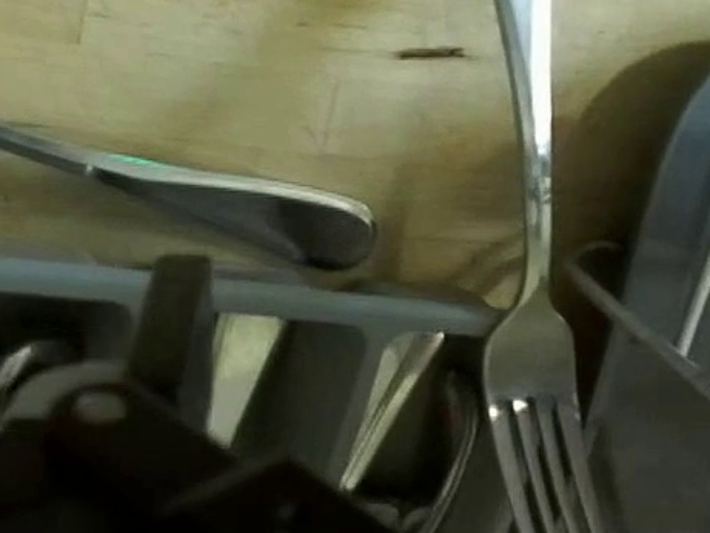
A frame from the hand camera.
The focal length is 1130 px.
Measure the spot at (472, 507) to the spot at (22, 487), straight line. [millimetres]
Approximately 252 millimeters
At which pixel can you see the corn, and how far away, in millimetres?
Not found
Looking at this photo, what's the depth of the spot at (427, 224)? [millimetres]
Approximately 337 millimeters
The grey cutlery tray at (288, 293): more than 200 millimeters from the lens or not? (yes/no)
Yes
